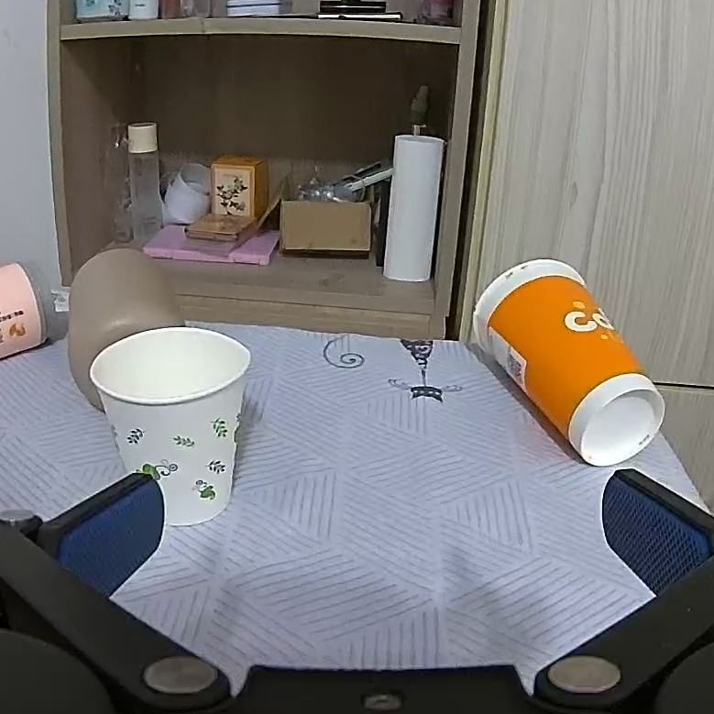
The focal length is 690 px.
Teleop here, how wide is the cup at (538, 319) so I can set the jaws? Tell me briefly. I'd estimate 0.068 metres.
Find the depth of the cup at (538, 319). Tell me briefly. Roughly 0.425 metres.
